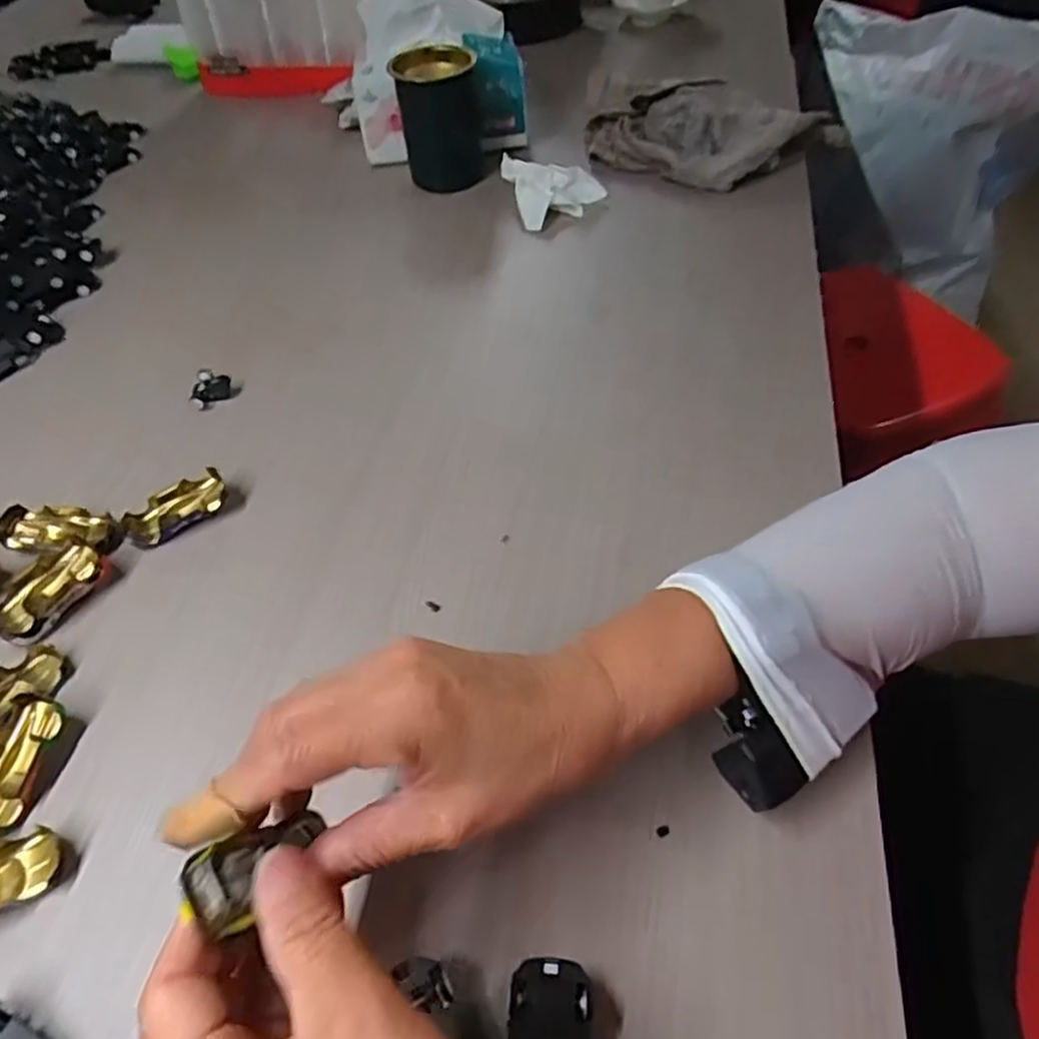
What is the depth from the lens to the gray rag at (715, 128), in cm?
66.2
